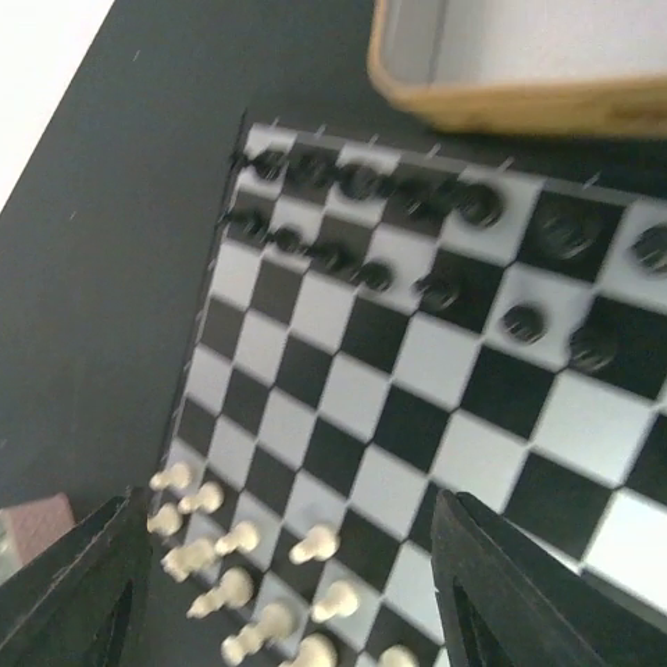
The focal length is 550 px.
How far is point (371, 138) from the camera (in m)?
0.251
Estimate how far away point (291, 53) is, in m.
0.300
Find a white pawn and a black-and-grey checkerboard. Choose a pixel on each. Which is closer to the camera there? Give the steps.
White pawn: at (232, 594), depth: about 29.4 cm
Black-and-grey checkerboard: at (341, 402), depth: about 26.2 cm
Depths: 26.2 < 29.4
Answer: black-and-grey checkerboard
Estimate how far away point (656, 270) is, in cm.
17.7
